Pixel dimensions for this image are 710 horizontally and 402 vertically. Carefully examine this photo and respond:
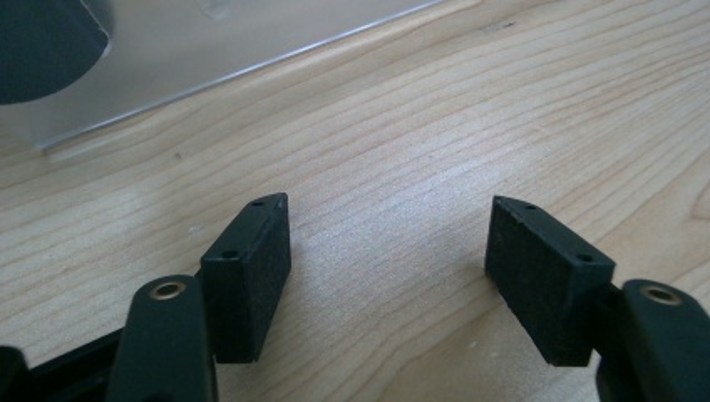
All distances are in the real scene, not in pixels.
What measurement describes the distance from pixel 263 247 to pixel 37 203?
3.77 inches

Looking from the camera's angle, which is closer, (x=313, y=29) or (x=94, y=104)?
(x=94, y=104)

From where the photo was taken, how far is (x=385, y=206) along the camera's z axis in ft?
0.388

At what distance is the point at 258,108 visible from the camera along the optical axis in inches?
5.45

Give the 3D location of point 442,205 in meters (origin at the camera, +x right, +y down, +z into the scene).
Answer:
(0.028, 0.001, 0.119)

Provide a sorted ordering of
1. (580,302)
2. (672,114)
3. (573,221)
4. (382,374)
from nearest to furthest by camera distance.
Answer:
(580,302) → (382,374) → (573,221) → (672,114)

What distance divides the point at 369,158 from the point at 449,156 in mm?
29

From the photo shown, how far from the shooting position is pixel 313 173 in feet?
0.408

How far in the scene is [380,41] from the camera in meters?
0.160

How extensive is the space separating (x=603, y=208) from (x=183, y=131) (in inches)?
5.88

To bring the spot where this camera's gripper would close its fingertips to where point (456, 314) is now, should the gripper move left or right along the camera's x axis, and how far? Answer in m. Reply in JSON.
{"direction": "right", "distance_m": 0.019}

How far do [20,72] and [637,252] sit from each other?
7.34 inches

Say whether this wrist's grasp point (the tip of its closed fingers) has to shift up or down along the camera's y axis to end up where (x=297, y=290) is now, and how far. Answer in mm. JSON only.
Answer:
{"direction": "down", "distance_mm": 20}

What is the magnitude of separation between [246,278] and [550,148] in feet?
0.387

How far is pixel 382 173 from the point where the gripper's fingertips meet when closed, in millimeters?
20

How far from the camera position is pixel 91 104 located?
12.6cm

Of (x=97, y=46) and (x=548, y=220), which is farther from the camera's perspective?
(x=97, y=46)

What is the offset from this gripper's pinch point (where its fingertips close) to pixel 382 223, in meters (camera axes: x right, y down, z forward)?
(-0.001, 0.001, 0.003)

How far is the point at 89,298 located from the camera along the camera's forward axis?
0.101 metres

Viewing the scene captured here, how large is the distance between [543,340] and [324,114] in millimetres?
103

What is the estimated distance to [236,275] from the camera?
64 mm

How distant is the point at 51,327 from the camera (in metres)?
0.097

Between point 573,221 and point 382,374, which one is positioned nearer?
point 382,374

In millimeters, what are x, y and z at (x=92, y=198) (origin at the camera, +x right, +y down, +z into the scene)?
(-86, -2, 117)

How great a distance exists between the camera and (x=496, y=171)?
126 millimetres

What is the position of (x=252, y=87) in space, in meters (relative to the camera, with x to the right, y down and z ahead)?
(-0.042, -0.046, 0.144)

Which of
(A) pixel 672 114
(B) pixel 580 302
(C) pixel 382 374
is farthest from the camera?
(A) pixel 672 114
